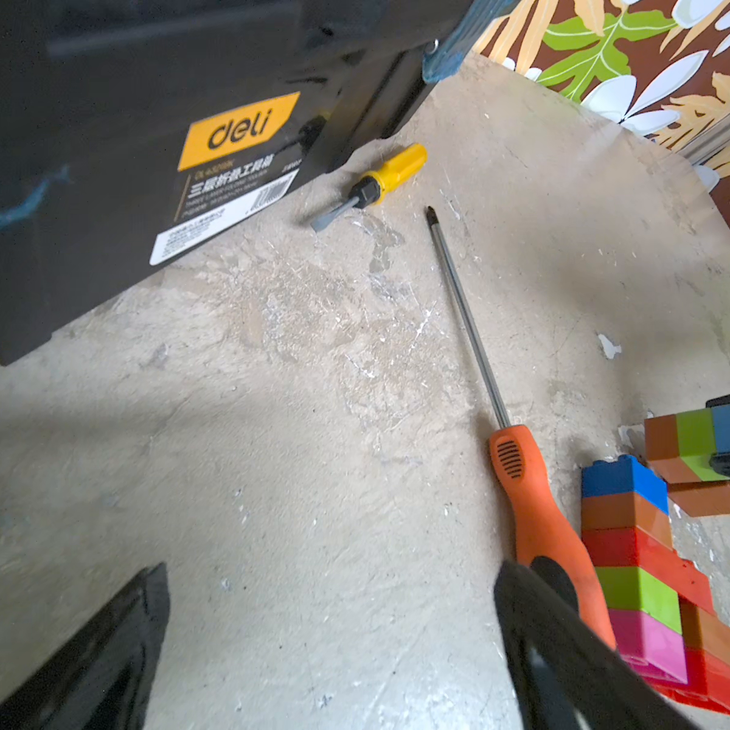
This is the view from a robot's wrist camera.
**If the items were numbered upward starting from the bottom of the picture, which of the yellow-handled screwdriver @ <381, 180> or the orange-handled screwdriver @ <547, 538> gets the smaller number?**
The orange-handled screwdriver.

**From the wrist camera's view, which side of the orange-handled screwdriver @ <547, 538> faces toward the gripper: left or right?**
Left.

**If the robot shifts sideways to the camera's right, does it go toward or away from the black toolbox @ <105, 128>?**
Away from.

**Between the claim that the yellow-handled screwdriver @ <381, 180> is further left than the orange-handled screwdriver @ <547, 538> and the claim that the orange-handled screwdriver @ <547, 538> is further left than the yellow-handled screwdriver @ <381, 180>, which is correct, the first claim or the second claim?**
The first claim.

